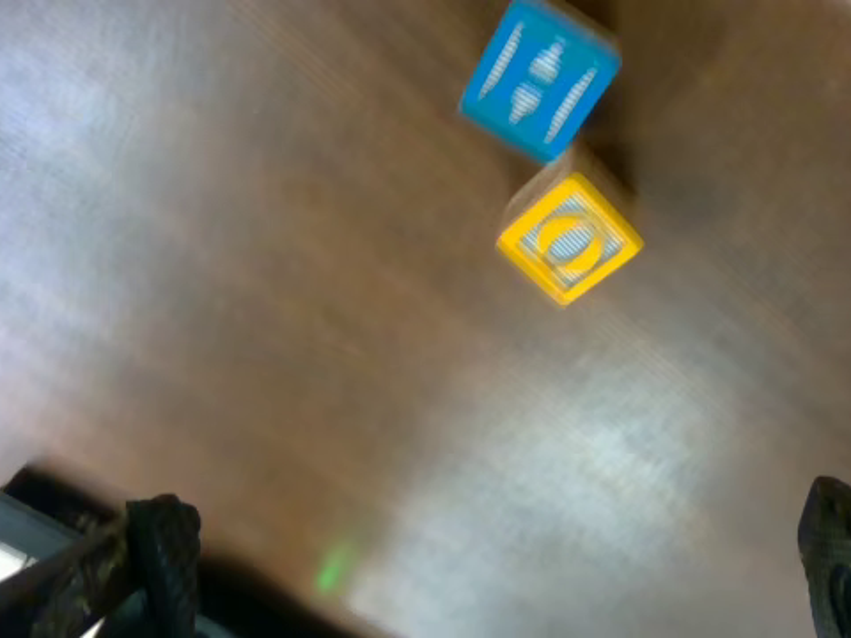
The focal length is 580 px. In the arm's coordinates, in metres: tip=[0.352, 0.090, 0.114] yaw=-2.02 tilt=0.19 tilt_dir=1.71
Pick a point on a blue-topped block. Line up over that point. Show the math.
Blue-topped block: pixel (548, 62)
Where the gripper would land: (527, 271)
Offset right in the picture ≈ 0.003 m
Offset up in the picture ≈ 0.059 m
Picture right, in the arm's axes = (cos(yaw), sin(yaw)) = (cos(-2.02), sin(-2.02)) = (-0.434, -0.901)
Picture up, in the arm's axes = (-sin(yaw), cos(yaw)) = (0.901, -0.434)
Move = offset right * picture right + offset up * picture up = 0.003 * (-0.434, -0.901) + 0.059 * (0.901, -0.434) = (0.052, -0.028) m
Goal = tip + move = (0.352, 0.090) + (0.052, -0.028) = (0.404, 0.062) m
Length of the move = sqrt(0.052^2 + (-0.028)^2) = 0.059 m
Already lined up (within 0.02 m)? 0.059 >= 0.02, so no
